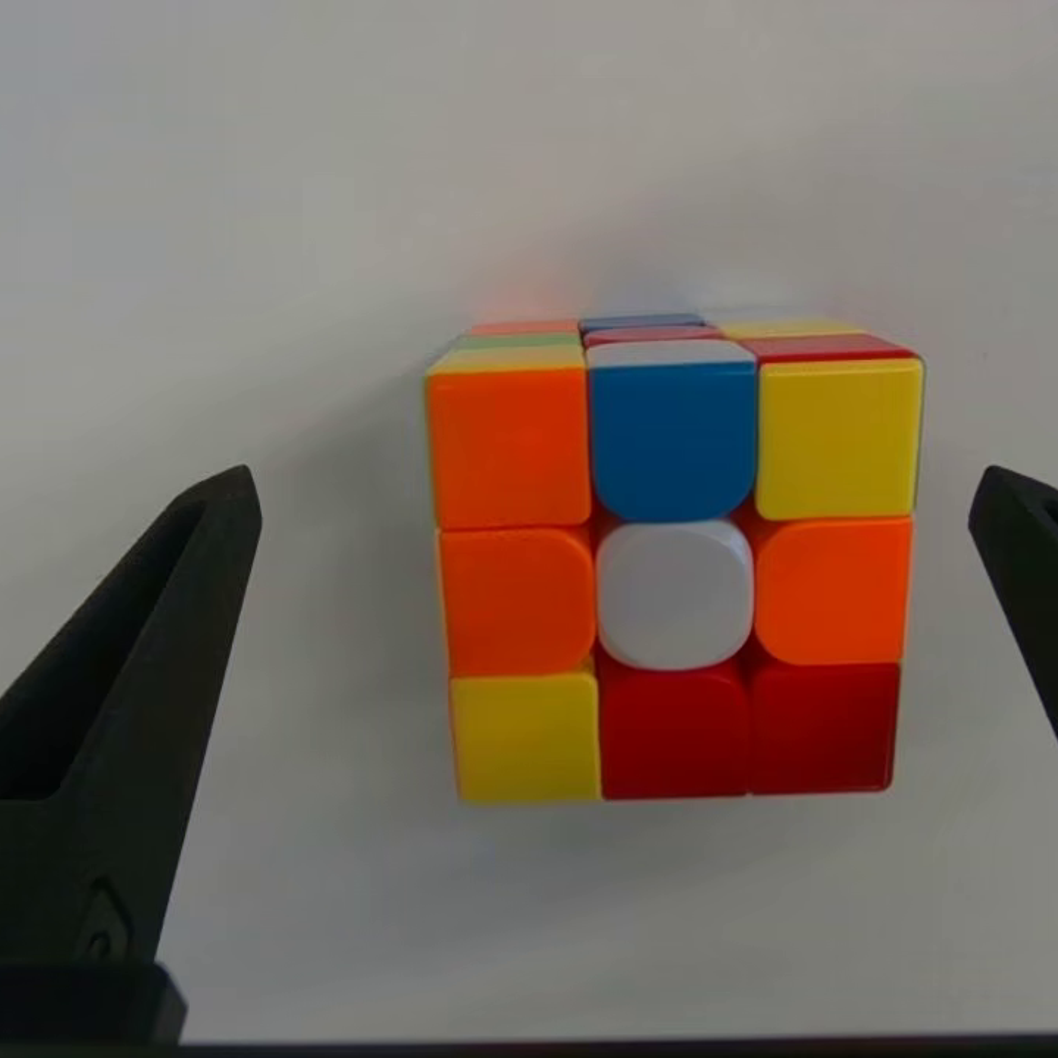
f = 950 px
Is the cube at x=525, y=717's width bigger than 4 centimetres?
No.
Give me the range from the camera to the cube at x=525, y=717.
~11.7 centimetres.
